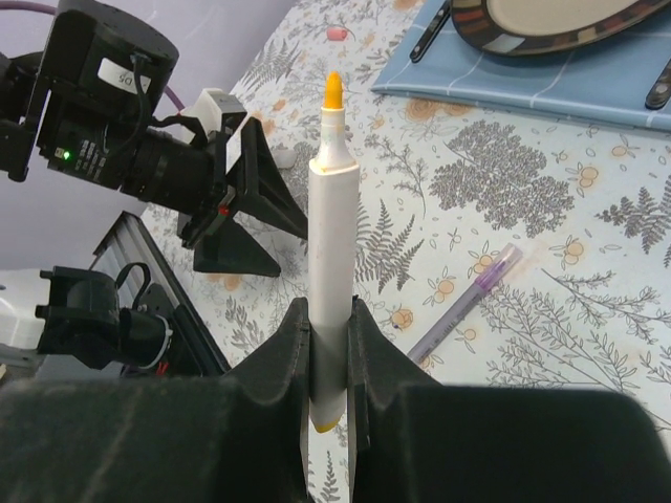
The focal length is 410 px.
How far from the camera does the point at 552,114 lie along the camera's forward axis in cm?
32.7

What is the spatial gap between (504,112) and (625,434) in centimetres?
37.6

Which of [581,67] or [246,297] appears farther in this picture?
[246,297]

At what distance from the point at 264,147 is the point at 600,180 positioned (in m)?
0.260

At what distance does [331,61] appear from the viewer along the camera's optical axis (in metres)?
0.539

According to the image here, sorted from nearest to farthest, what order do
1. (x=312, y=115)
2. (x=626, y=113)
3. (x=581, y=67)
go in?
(x=626, y=113) < (x=581, y=67) < (x=312, y=115)

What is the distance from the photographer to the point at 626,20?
0.298m

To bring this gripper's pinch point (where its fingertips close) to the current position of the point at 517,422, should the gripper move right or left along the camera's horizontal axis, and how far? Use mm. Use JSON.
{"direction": "right", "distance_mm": 16}

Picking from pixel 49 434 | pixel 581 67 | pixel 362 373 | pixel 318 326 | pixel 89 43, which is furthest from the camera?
pixel 581 67

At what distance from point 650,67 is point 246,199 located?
311 mm

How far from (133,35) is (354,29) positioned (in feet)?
1.168

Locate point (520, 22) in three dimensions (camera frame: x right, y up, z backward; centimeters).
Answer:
(16.6, 21.0, -36.7)

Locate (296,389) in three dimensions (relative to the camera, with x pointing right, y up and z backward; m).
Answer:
(-0.007, -0.025, -0.077)

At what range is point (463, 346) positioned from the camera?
30.2 cm

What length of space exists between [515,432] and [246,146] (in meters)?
0.334

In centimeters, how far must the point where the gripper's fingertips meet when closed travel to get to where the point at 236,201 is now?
19.1

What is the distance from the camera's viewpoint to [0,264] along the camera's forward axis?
641 mm

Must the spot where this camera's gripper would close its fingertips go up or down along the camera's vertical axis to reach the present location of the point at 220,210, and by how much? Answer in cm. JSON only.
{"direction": "up", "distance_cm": 5.5}

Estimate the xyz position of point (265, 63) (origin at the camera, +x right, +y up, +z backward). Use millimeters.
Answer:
(-110, 301, -640)

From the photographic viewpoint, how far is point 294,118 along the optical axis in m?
0.537

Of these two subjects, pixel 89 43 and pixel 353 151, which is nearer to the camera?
pixel 89 43

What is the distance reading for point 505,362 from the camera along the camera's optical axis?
0.282 metres

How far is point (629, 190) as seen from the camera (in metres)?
0.278

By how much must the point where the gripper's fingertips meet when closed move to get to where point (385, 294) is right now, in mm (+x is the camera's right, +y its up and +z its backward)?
(44, -14, -208)

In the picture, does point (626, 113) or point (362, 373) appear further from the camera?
point (626, 113)

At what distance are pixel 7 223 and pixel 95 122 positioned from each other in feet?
1.576

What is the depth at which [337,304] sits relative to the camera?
0.371 feet
